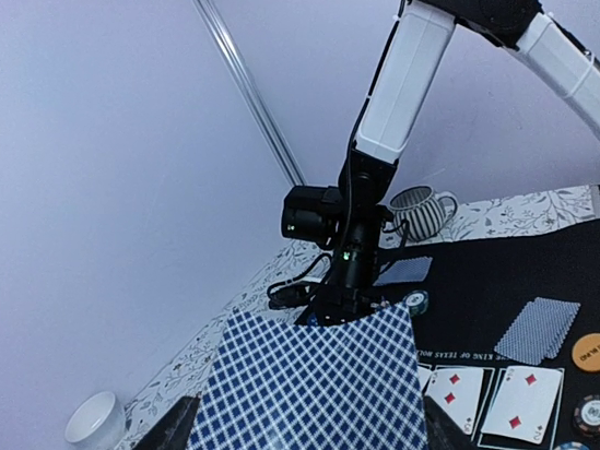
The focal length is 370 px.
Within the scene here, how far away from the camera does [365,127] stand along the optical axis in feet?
1.27

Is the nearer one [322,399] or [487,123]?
[322,399]

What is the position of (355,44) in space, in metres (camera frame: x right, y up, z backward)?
(0.114, 0.373, -0.702)

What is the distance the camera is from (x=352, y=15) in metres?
0.67

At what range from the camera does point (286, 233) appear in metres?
0.48

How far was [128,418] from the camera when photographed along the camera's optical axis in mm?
556

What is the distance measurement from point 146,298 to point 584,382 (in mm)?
697

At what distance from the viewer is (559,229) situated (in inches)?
18.21

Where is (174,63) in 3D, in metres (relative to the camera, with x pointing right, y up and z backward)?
(-0.287, 0.368, -0.765)

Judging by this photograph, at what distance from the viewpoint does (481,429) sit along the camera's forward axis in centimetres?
28.6

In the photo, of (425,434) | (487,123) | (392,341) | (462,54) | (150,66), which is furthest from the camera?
(150,66)

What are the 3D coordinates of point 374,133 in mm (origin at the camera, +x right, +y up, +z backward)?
(80, 98, -387)

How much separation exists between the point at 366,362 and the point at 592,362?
1.094ft

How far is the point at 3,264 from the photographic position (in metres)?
0.48

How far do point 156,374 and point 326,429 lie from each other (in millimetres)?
688

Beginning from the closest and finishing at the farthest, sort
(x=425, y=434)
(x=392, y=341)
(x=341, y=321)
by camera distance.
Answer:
1. (x=425, y=434)
2. (x=392, y=341)
3. (x=341, y=321)

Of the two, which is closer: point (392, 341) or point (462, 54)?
point (392, 341)

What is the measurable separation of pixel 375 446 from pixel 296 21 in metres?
0.84

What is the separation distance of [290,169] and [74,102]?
0.56 m

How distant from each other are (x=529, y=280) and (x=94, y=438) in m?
0.67

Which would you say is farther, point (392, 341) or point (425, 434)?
point (392, 341)

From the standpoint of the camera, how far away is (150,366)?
0.65m

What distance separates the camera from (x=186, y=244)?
745 mm
